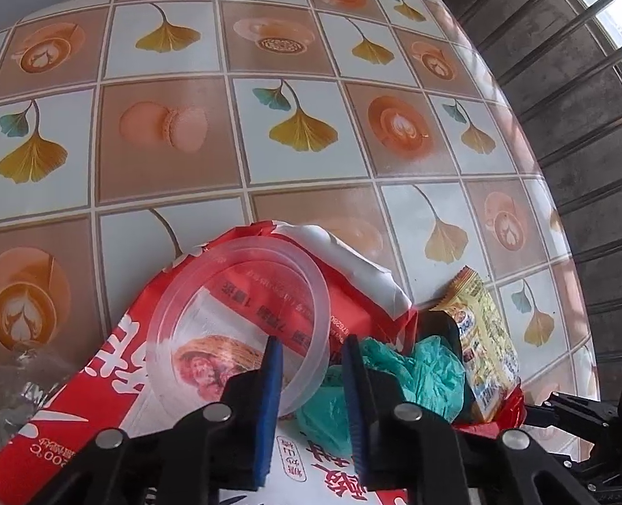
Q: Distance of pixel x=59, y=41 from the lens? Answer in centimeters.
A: 19.0 cm.
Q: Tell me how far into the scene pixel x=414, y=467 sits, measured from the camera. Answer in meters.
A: 0.066 m.
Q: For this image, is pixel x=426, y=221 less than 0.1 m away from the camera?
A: Nope.
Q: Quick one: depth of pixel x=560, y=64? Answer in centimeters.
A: 75.3 cm.
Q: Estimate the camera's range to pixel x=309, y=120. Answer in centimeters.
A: 25.0 cm.
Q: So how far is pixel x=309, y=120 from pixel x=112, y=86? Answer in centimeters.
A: 14.8 cm.
